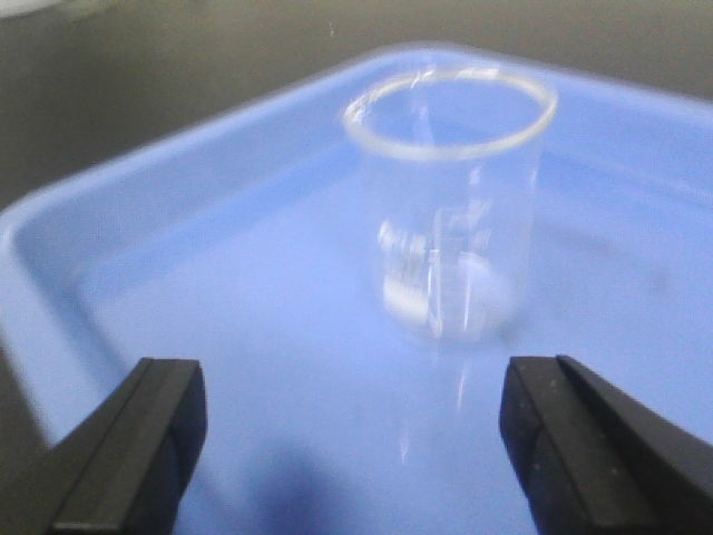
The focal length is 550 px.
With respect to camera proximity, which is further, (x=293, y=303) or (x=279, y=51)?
(x=279, y=51)

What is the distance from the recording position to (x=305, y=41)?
1.522ft

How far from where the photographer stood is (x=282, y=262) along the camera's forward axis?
227 millimetres

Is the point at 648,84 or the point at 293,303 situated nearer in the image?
the point at 293,303

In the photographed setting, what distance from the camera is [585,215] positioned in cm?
23.3

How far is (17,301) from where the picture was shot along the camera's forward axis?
185 millimetres

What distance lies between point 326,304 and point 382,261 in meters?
0.028

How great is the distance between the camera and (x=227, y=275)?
8.80 inches

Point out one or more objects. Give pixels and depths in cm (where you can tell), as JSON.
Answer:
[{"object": "blue tray", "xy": [191, 313], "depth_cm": 20.9}, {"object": "beaker", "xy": [446, 213]}]

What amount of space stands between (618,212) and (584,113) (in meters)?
0.054

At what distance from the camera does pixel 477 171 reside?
6.32 inches

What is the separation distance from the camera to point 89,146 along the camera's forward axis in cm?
33.0

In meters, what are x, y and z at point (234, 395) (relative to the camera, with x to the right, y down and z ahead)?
(-0.040, 0.047, 0.180)

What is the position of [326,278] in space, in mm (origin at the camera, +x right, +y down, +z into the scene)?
(-12, 11, 218)

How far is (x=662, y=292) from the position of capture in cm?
19.5

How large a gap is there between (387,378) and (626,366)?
0.074 m

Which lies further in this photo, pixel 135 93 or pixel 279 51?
pixel 279 51

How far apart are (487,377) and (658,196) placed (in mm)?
126
